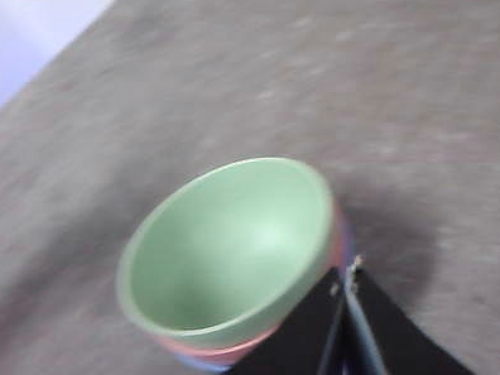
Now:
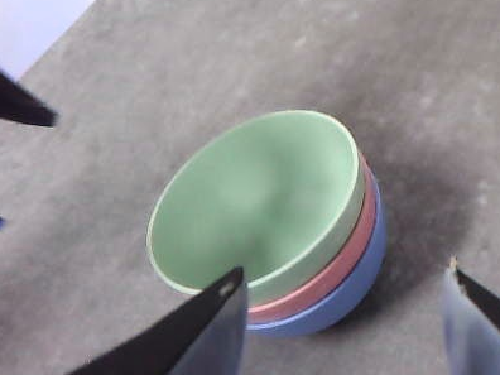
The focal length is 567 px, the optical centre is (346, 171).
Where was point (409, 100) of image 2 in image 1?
[372, 149]
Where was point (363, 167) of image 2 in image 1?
[334, 211]
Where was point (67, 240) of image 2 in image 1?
[28, 291]
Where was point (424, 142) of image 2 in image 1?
[388, 188]
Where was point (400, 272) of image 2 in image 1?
hidden
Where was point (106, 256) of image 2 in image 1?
[70, 307]
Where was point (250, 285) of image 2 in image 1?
[225, 326]
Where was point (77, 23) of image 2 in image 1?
[38, 74]
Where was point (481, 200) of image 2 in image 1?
[444, 244]
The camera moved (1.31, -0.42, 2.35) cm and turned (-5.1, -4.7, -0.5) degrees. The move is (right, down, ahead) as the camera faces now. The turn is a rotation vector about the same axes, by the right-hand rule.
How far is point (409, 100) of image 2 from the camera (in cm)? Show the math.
Match in image 1: (372, 149)
Lens distortion: small
Corrected for the turn = (372, 149) rotated by (5.1, 4.7, 0.5) degrees = (420, 98)
Disparity in x = 420 - 409 = 11 px
Pixels from centre = 420 - 346 = 74 px
Depth = (focal length * move right - pixels from centre * move ahead) / disparity = (567 * 1.31 - 74 * 2.35) / 11 = (742.77 - 173.9) / 11 = 568.87 / 11 = 51.7 cm
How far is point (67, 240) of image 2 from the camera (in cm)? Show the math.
Match in image 1: (28, 291)
Lens distortion: small
Corrected for the turn = (28, 291) rotated by (5.1, 4.7, 0.5) degrees = (90, 233)
Disparity in x = 90 - 67 = 23 px
Pixels from centre = 90 - 346 = -256 px
Depth = (focal length * move right - pixels from centre * move ahead) / disparity = (567 * 1.31 - (-256) * 2.35) / 23 = (742.77 - (-601.6)) / 23 = 1344.37 / 23 = 58.5 cm
